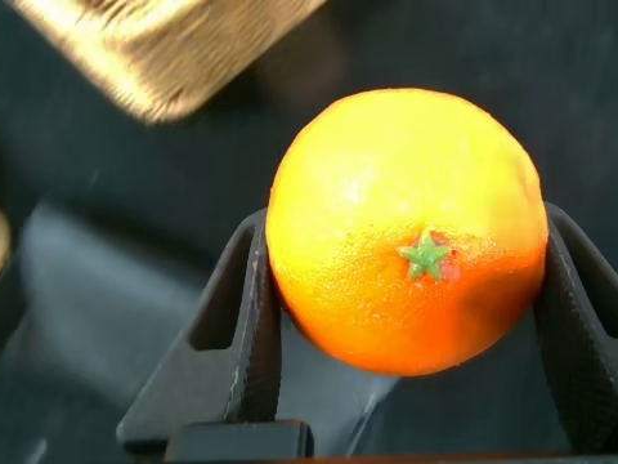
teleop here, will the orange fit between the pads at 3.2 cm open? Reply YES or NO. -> NO
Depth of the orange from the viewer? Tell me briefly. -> About 8.0 cm.
